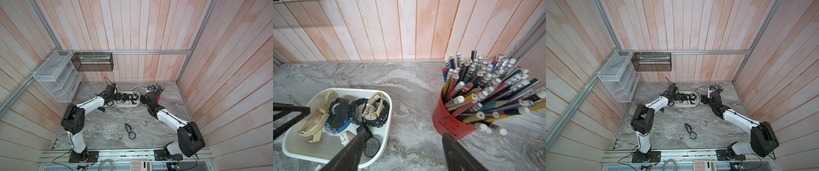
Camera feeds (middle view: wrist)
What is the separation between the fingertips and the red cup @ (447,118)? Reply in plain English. Close to 12.5 cm.
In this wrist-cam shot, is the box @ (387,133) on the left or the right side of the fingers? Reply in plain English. Should be left.
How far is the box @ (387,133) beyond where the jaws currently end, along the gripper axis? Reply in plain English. 8.0 cm in the pointing direction.
